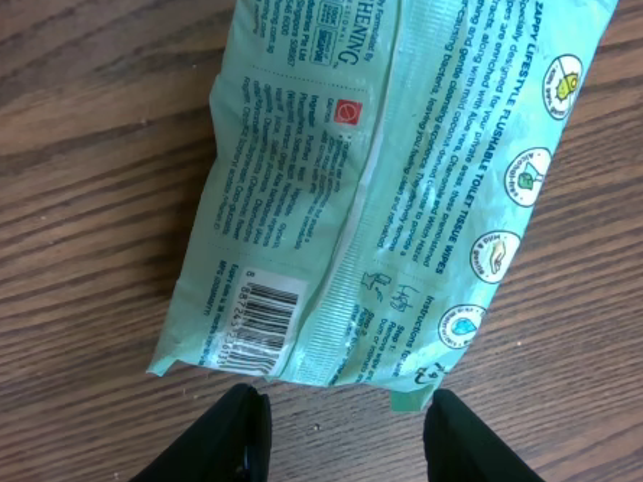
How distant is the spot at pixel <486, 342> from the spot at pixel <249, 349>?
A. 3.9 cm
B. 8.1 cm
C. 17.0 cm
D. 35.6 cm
B.
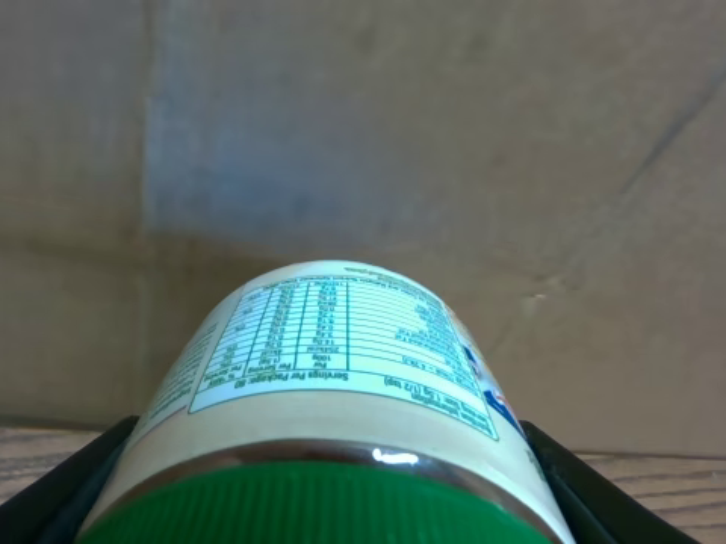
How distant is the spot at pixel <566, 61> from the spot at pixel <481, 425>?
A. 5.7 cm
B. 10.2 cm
B.
